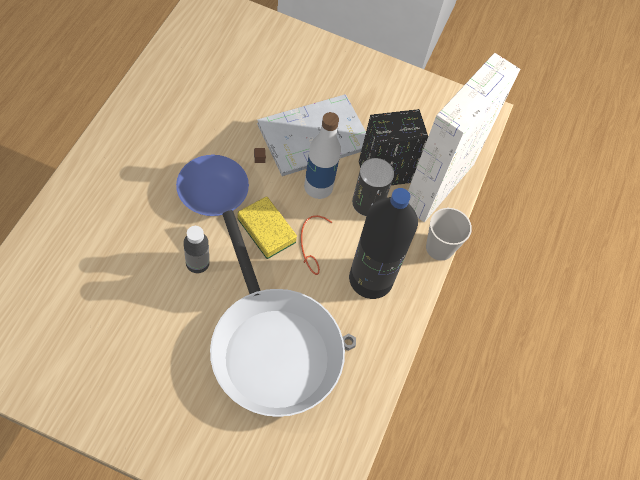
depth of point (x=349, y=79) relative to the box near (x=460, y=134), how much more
around 1.4 feet
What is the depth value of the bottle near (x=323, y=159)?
around 4.9 feet
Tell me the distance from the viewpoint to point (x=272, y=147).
around 5.4 feet
